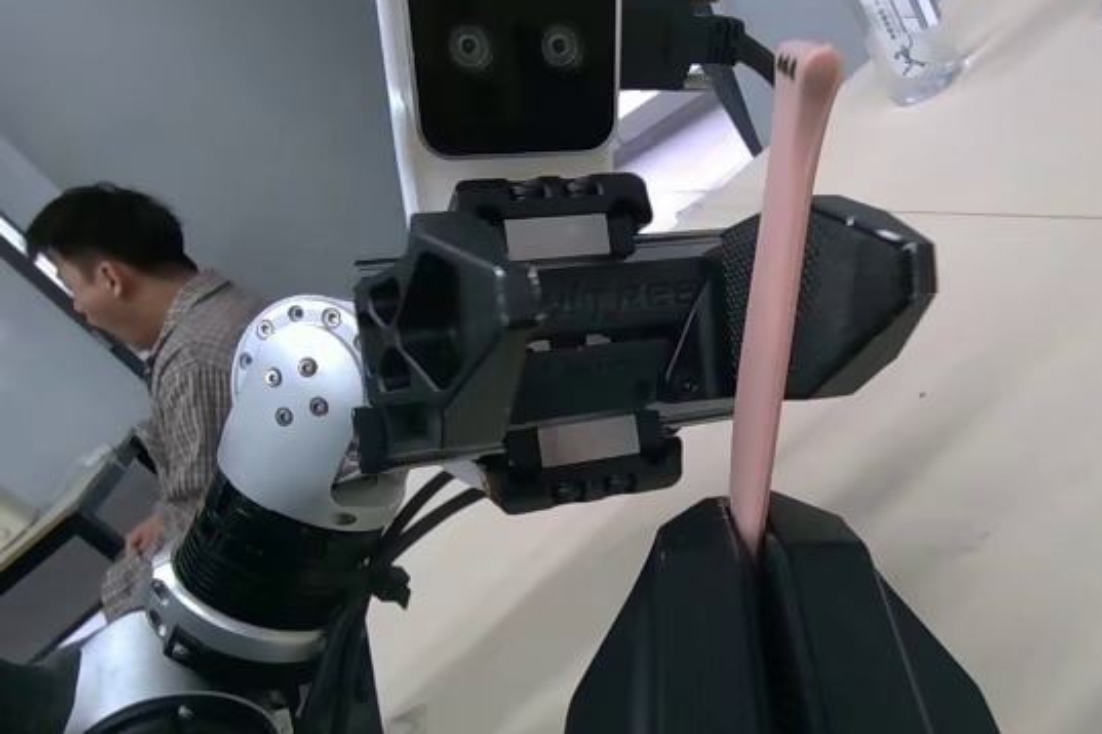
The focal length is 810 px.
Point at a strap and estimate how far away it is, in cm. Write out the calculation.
Pixel: (770, 296)
Opposite edges: (751, 550), (812, 43)
Apparent span = sqrt((812 - 751)^2 + (550 - 43)^2) = 511 px
Physical span: about 4.7 cm
Depth = focal length * physical span / apparent span = 810 * 4.7 / 511 = 7.5 cm
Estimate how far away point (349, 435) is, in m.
0.231
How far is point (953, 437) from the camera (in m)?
0.293
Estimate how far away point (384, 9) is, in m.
0.142
